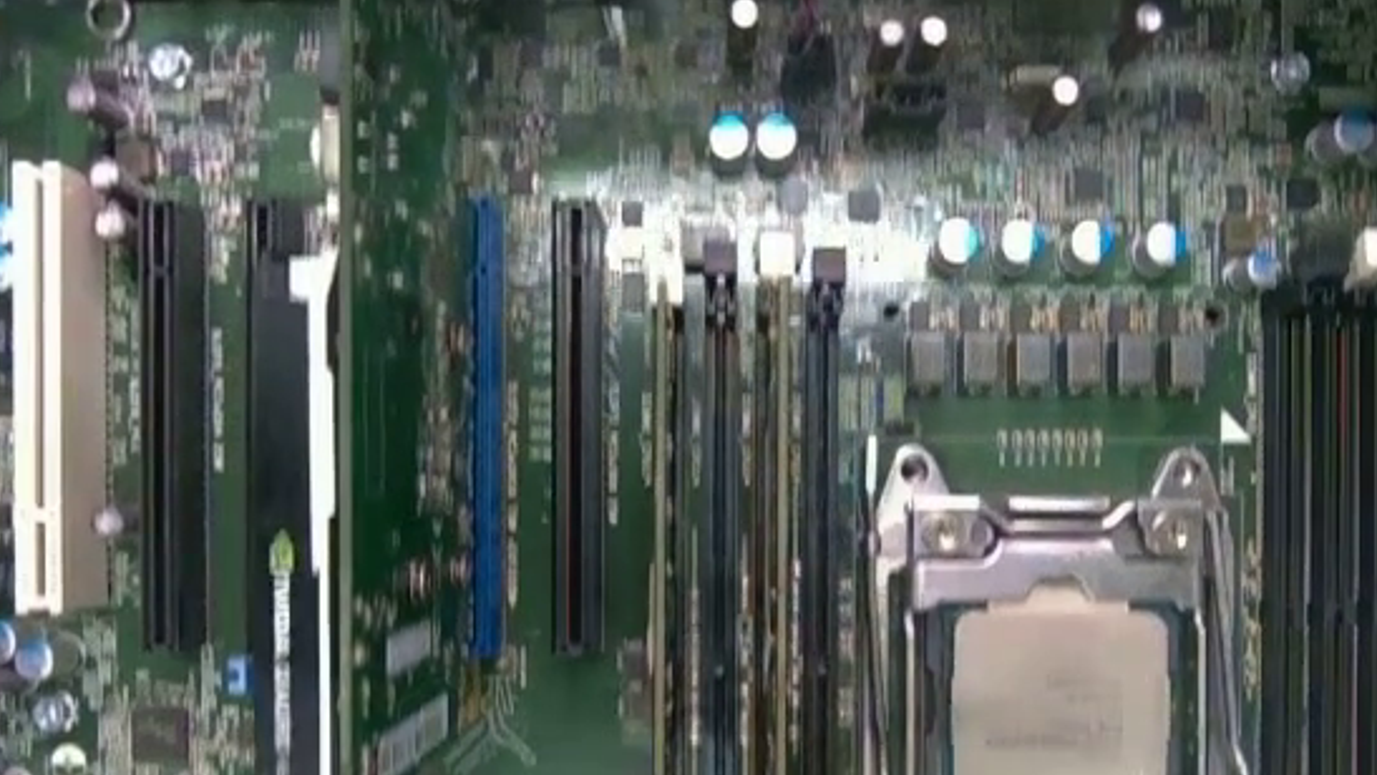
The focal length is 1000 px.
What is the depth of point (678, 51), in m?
0.20
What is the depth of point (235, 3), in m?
0.20
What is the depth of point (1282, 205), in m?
0.20
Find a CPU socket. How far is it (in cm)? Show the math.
Position in the image: (1058, 768)
Endpoints: (878, 695), (1238, 698)
Apparent size = sqrt((1238 - 878)**2 + (698 - 695)**2) = 360 px
Real size ~ 7.3 cm
Distance from the camera = focal length * real size / apparent size = 1000 * 7.3 / 360 = 20.3 cm
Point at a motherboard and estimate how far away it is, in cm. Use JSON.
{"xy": [852, 396], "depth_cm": 20.3}
